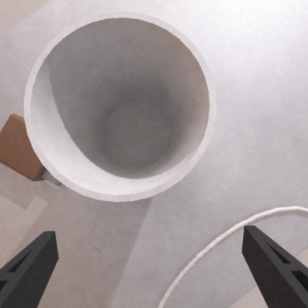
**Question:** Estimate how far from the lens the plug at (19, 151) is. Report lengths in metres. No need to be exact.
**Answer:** 0.19 m from the camera.

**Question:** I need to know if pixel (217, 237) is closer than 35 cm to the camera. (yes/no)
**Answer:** yes

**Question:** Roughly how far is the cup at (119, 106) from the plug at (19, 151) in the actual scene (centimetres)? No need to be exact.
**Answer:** About 8 cm apart.

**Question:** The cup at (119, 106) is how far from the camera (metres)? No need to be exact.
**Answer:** I'd estimate 0.21 m.

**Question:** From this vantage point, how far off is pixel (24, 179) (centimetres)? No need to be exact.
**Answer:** Maybe 21 cm.

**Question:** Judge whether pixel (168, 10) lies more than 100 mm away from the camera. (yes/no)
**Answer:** yes

